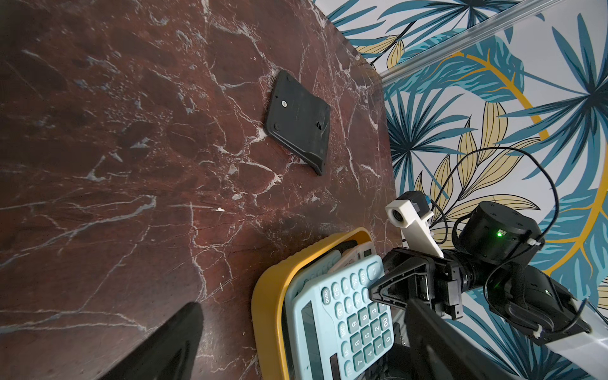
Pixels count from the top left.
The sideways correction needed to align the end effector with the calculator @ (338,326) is 3.9 cm to the right.
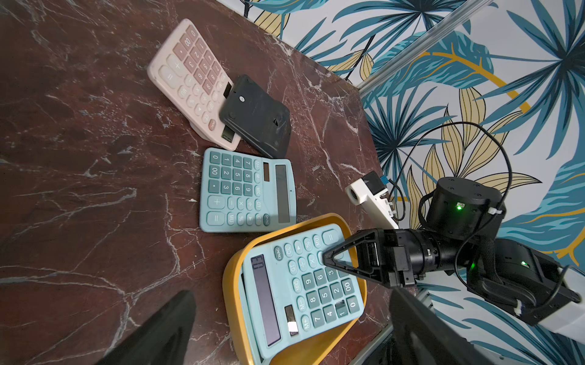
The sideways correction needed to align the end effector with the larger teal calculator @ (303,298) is 1.5 cm to the right.
